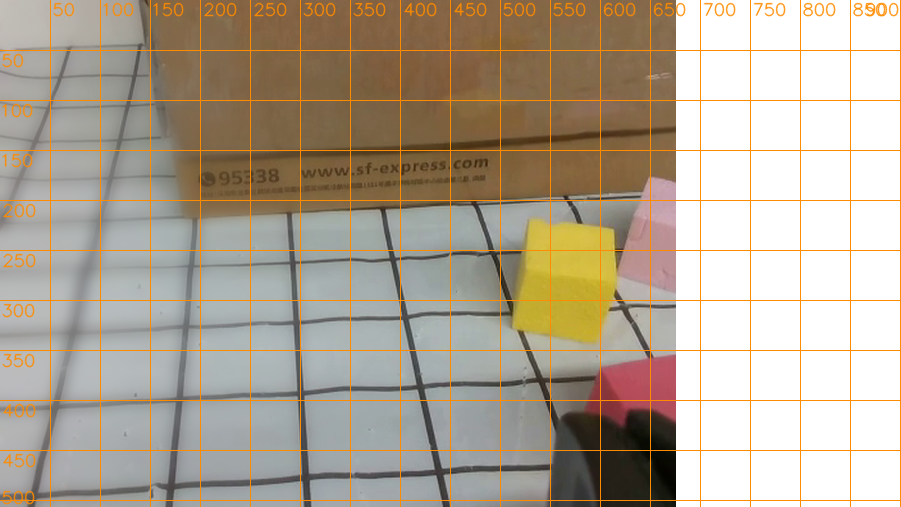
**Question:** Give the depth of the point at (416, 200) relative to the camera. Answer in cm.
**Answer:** 42.2

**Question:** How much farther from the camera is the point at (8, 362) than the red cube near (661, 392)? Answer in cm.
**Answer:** 5.4

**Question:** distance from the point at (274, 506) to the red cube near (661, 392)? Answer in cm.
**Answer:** 14.3

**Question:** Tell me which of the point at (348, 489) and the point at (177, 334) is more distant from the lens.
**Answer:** point at (177, 334)

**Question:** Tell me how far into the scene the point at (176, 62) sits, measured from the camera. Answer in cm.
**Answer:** 34.6

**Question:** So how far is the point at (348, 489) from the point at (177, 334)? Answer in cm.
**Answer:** 11.0

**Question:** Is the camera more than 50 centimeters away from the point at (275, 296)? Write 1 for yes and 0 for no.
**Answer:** 0

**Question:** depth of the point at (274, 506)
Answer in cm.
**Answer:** 28.1

